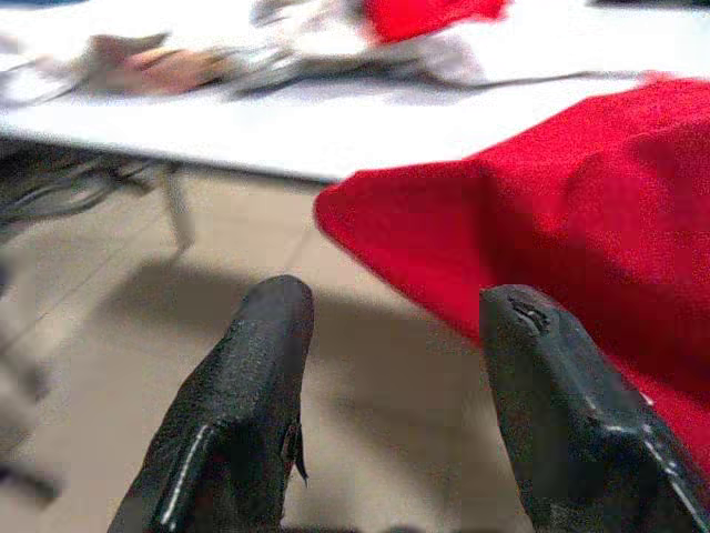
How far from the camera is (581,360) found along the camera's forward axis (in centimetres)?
6.6

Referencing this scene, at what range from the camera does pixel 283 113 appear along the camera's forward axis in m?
0.43

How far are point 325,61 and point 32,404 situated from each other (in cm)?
95.1

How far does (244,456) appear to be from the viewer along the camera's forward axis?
0.06 meters

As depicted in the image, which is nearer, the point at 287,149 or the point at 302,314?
the point at 302,314

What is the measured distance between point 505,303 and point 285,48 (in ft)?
1.43

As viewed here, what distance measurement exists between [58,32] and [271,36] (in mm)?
223

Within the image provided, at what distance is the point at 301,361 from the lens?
0.08m

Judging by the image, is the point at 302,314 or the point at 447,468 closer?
the point at 302,314

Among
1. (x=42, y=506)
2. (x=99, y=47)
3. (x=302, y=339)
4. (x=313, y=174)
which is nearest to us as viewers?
(x=302, y=339)

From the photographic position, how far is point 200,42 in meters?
0.43

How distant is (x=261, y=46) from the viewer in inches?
17.16

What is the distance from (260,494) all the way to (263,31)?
1.525 ft

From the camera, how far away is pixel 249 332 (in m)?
0.07

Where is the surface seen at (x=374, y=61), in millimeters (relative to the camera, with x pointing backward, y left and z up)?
(-453, -18, 210)

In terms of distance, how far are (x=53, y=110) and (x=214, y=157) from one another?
0.711ft

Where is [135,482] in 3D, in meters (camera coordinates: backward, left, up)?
(-0.056, 0.027, -0.026)

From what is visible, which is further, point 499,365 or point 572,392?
point 499,365

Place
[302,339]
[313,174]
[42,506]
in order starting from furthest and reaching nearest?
[42,506]
[313,174]
[302,339]

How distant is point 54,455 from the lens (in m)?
0.87

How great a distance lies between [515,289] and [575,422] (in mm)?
35

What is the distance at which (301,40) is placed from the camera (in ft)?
1.47

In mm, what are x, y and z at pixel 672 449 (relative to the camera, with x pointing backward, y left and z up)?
(-56, -39, -22)
